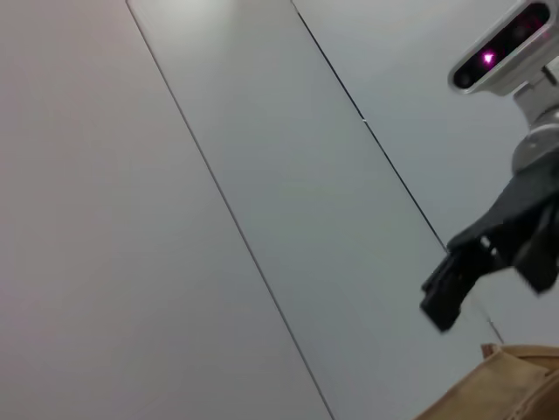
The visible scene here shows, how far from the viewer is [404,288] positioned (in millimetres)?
744

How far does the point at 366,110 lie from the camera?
3.031ft

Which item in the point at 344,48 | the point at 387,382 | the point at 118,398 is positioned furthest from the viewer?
the point at 344,48

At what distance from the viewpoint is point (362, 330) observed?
0.653 m

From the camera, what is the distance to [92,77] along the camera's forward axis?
0.607 meters

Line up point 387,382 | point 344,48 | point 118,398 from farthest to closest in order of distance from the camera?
point 344,48
point 387,382
point 118,398

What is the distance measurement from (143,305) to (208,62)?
39.3 cm

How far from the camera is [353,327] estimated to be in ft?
2.114

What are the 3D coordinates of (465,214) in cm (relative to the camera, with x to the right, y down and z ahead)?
(29.9, 0.4, 83.4)

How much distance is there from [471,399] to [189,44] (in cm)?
60.3

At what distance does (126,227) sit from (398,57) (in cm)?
55.9

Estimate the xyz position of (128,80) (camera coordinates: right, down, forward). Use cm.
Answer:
(-17.3, -15.7, 63.8)

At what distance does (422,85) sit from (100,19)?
19.33 inches

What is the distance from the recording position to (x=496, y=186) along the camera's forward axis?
31.57 inches

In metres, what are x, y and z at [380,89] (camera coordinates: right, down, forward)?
(0.180, -0.207, 0.902)

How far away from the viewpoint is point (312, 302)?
2.058 ft

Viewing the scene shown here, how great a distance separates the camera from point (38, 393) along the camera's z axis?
1.340ft

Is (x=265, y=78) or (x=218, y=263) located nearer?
(x=218, y=263)

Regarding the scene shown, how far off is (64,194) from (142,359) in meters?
0.172

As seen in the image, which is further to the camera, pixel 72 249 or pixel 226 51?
pixel 226 51

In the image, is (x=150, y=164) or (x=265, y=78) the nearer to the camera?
(x=150, y=164)

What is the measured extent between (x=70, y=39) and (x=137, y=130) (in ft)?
0.436

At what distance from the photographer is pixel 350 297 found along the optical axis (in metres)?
0.670
